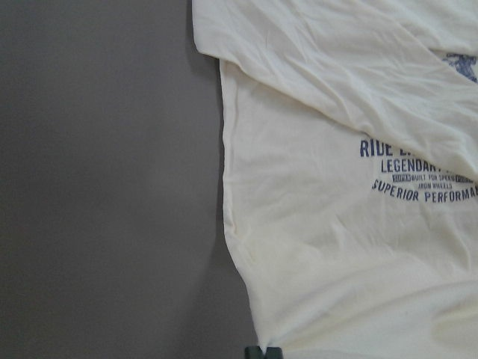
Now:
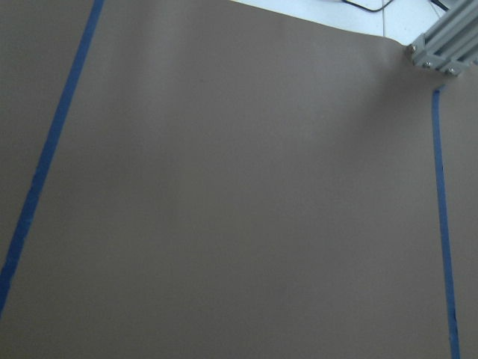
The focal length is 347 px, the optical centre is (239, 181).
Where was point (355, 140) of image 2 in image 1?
out of view
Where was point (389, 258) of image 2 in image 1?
out of view
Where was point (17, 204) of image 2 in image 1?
out of view
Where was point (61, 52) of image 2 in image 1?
out of view
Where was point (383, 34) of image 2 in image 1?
out of view
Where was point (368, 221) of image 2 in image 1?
out of view
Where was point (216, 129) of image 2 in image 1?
out of view
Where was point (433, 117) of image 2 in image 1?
out of view
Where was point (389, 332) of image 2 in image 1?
out of view
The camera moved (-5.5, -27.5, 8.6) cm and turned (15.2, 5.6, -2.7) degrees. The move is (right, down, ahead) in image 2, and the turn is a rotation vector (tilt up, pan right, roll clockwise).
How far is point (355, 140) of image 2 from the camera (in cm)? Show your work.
Match in image 1: out of view, so can't triangulate
Estimated depth ≈ 37.5 cm
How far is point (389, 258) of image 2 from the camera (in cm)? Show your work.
Match in image 1: out of view, so can't triangulate
Estimated depth ≈ 33.8 cm
